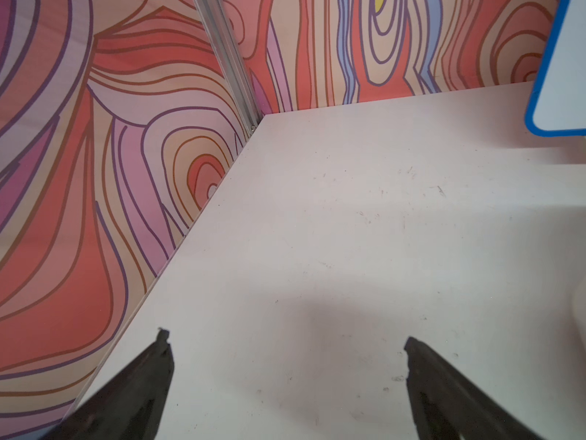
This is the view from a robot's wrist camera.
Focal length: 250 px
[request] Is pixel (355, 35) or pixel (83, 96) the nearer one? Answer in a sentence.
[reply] In the comparison between pixel (355, 35) and pixel (83, 96), the closer to the camera is pixel (83, 96).
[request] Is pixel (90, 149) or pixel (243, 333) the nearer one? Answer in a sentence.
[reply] In the comparison between pixel (90, 149) and pixel (243, 333), the closer to the camera is pixel (243, 333).
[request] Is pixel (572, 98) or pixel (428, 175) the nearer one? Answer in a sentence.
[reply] In the comparison between pixel (572, 98) and pixel (428, 175), the closer to the camera is pixel (572, 98).
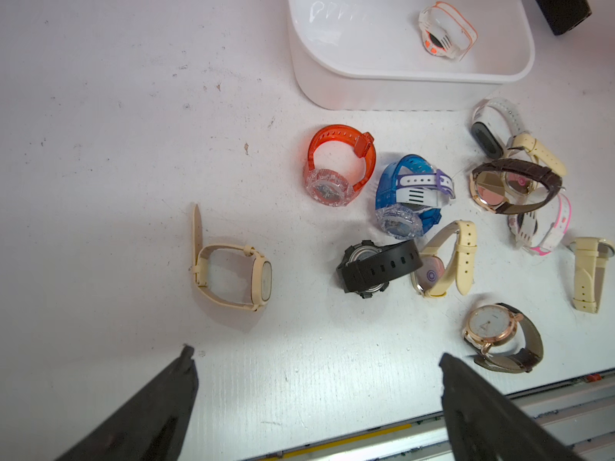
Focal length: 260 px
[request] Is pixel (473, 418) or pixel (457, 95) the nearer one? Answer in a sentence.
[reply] In the comparison between pixel (473, 418) and pixel (457, 95), the closer to the camera is pixel (473, 418).
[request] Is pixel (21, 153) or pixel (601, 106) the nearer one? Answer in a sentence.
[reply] In the comparison between pixel (21, 153) and pixel (601, 106), the closer to the camera is pixel (21, 153).
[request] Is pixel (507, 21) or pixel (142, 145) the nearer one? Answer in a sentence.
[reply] In the comparison between pixel (507, 21) and pixel (142, 145), the closer to the camera is pixel (142, 145).
